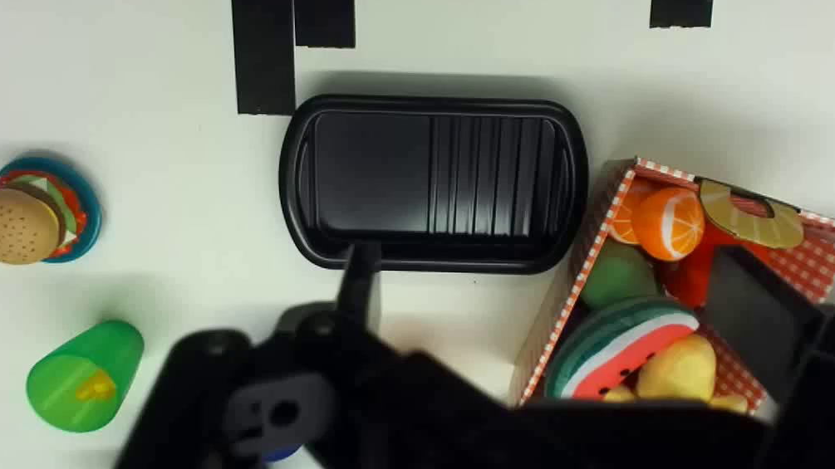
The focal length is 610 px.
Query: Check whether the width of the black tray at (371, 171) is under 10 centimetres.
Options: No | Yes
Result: No
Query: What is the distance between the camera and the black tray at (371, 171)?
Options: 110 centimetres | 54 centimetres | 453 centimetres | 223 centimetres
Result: 54 centimetres
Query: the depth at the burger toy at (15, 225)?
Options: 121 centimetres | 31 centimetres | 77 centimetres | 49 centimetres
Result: 49 centimetres
